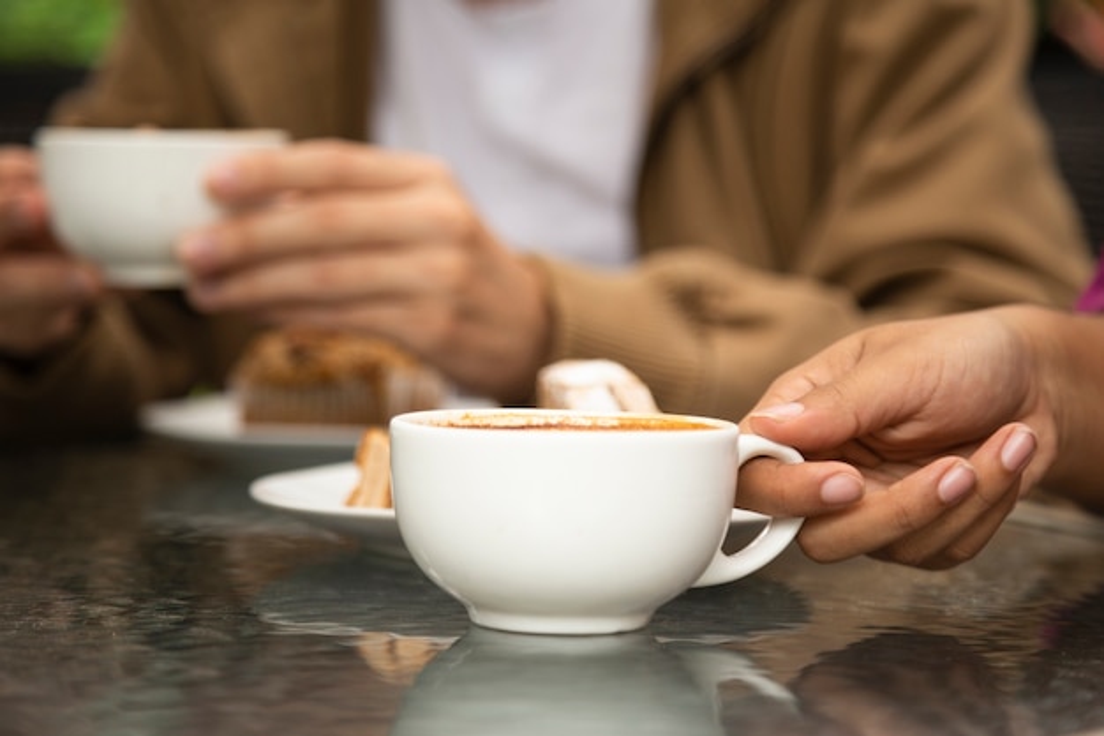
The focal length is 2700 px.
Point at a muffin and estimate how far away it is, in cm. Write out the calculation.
Pixel: (330, 380)
Opposite edges: (231, 376), (443, 385)
Size in the image = √((443 − 231)² + (385 − 376)²) = 212 px
Actual size ≈ 9.3 cm
Depth = focal length × actual size / size in the image = 2700 × 9.3 / 212 = 118.4 cm
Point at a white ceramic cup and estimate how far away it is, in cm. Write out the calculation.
Pixel: (574, 510)
Opposite edges: (397, 507), (799, 521)
Size in the image = √((799 − 397)² + (521 − 507)²) = 402 px
Actual size ≈ 10.4 cm
Depth = focal length × actual size / size in the image = 2700 × 10.4 / 402 = 69.9 cm
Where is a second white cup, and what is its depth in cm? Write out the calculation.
Pixel: (134, 193)
Opposite edges: (52, 214), (286, 140)
Size in the image = √((286 − 52)² + (214 − 140)²) = 245 px
Actual size ≈ 9.5 cm
Depth = focal length × actual size / size in the image = 2700 × 9.5 / 245 = 104.7 cm
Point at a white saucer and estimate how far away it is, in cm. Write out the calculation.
Pixel: (362, 523)
Opposite edges: (249, 491), (760, 523)
Size in the image = √((760 − 249)² + (523 − 491)²) = 512 px
Actual size ≈ 16.1 cm
Depth = focal length × actual size / size in the image = 2700 × 16.1 / 512 = 84.9 cm
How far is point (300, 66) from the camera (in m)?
1.428
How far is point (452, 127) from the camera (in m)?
1.459
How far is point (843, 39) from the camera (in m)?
1.330
